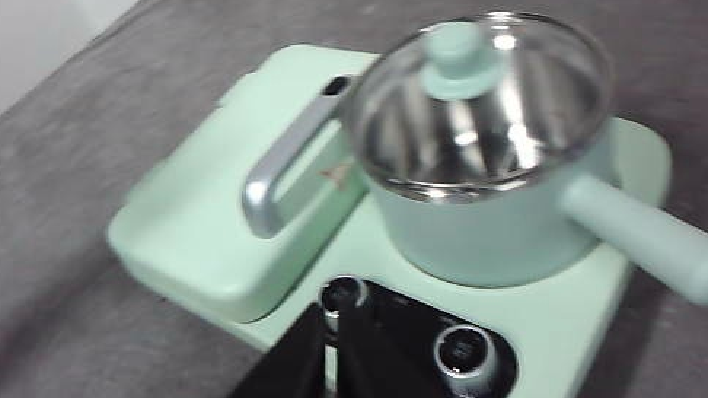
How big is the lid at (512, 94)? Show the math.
Real size ≈ 15.4 cm
Endpoints: (352, 144), (610, 64)
Size in the image = √((610 − 352)² + (144 − 64)²) = 270 px
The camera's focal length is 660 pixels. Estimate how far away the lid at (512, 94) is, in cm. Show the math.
Distance = focal length × real size / size in the image = 660 × 15.4 / 270 = 37.6 cm
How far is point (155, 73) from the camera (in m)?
0.853
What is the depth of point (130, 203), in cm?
52.3
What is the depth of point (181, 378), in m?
0.498
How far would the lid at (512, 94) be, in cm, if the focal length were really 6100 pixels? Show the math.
Distance = focal length × real size / size in the image = 6100 × 15.4 / 270 = 347.9 cm
